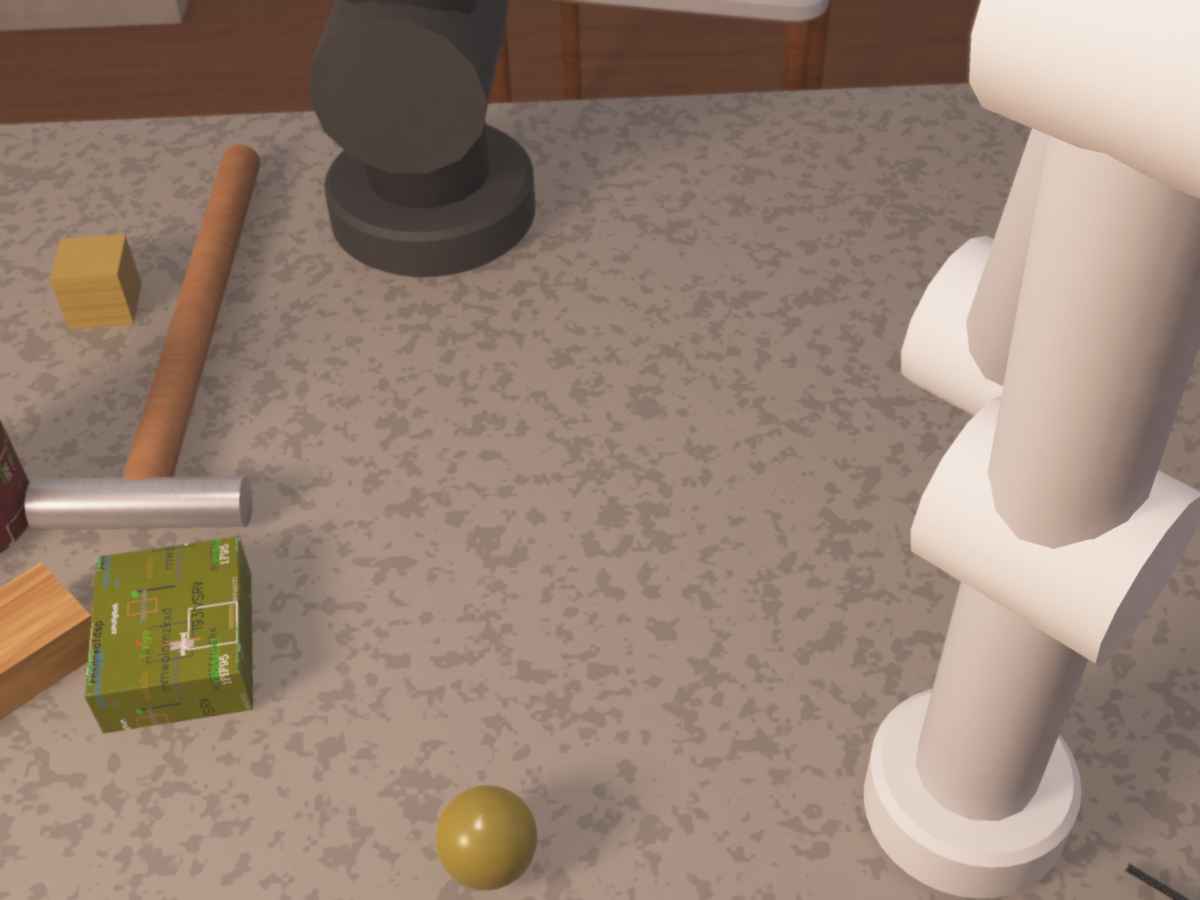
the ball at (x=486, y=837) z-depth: 57.7 centimetres.
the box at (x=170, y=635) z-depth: 66.1 centimetres.
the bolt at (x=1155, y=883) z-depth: 59.4 centimetres.
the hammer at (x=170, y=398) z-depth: 78.1 centimetres.
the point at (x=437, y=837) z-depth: 58.9 centimetres.
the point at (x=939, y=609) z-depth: 70.2 centimetres.
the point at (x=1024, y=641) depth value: 49.7 centimetres.
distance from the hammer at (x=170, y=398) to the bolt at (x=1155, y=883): 54.4 centimetres.
